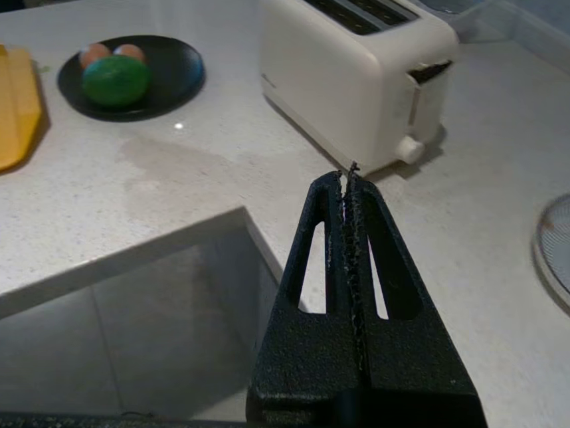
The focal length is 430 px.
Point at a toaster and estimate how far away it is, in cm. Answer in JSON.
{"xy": [352, 68], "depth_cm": 40.7}
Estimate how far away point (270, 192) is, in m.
0.484
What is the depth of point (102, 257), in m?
0.421
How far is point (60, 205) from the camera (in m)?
0.456
